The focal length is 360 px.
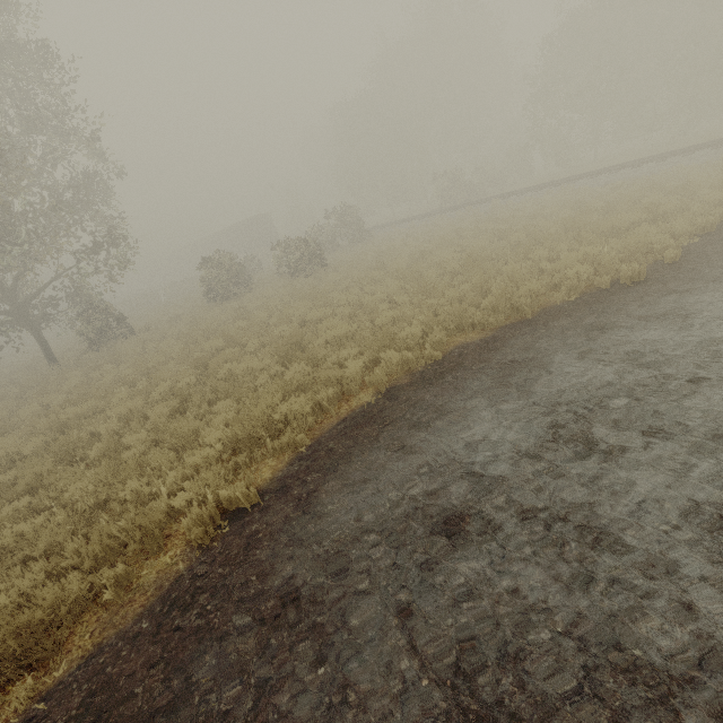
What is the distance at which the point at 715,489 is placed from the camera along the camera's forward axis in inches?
135

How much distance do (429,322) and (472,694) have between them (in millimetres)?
6373

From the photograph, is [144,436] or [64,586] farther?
[144,436]

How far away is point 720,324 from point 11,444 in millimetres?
14876

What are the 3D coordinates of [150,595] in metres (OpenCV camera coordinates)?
(-2.43, 2.70, 4.17)

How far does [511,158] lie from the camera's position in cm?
3475

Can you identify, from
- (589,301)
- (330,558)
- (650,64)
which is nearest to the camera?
(330,558)

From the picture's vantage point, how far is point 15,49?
521 inches

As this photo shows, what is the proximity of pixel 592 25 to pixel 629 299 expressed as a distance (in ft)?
94.8

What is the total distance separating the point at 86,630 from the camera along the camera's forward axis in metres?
4.00

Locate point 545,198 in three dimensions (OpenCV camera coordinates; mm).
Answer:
(9545, -8488, 18797)

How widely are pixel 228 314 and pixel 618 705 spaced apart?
54.6ft

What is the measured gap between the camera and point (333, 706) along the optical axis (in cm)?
276

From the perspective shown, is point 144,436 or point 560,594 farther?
point 144,436

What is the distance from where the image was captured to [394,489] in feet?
15.0

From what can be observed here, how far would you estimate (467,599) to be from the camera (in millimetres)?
3186

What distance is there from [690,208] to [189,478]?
14.7 m

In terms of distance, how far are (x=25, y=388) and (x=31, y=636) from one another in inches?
606

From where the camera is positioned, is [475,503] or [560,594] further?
[475,503]

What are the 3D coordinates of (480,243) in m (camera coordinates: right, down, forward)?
(4.65, -4.61, 14.11)

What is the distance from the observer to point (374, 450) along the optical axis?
540 centimetres

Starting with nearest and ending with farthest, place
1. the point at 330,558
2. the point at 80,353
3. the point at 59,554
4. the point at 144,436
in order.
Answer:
the point at 330,558 < the point at 59,554 < the point at 144,436 < the point at 80,353
